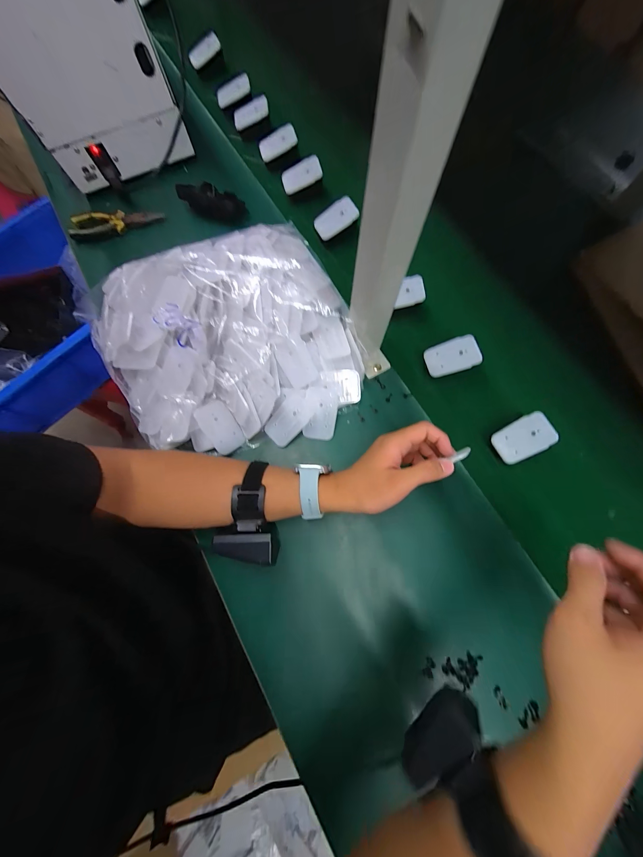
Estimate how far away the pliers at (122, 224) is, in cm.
49.3
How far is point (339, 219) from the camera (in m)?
0.460
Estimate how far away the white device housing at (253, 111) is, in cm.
54.4
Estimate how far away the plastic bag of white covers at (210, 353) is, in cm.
38.4
